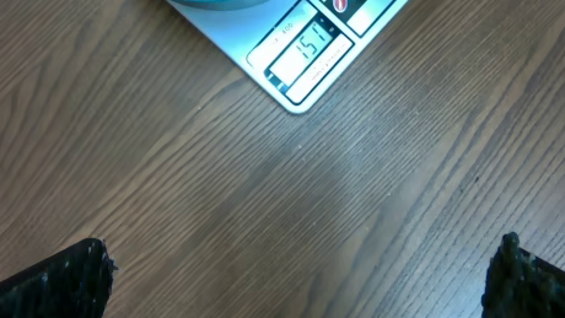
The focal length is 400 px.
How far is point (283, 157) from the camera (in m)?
0.32
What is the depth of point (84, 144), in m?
0.33
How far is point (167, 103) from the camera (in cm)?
32.7
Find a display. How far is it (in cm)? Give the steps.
Position in the image: (312, 41)
Endpoints: (278, 78), (323, 28)
Size in the image = sqrt((323 - 278)**2 + (78 - 28)**2) = 67 px
True size ~ 5.3 cm
Distance = focal length * true size / size in the image = 400 * 5.3 / 67 = 31.6 cm
